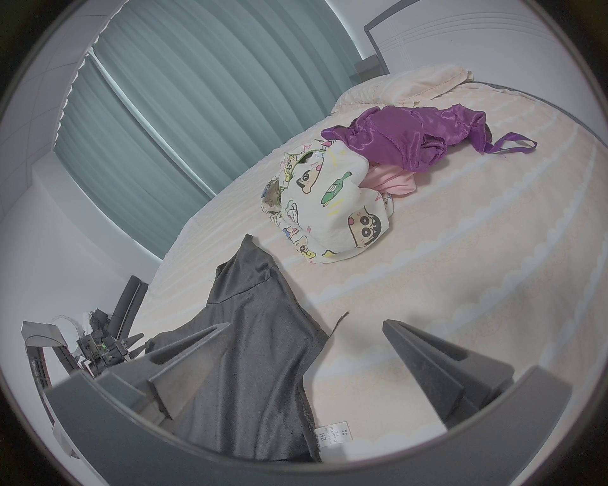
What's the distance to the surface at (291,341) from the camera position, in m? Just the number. 0.158
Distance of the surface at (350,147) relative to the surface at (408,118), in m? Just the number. 0.093
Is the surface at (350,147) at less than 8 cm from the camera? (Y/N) N
